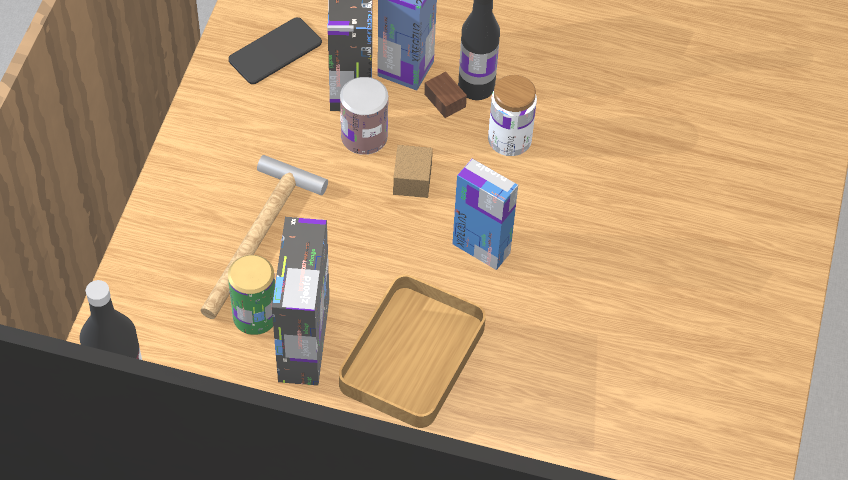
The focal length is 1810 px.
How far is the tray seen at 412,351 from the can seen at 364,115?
38 centimeters
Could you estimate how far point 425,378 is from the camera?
263 centimeters
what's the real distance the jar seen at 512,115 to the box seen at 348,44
27 centimeters
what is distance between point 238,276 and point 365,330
20 centimeters
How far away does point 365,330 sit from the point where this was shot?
263 centimeters
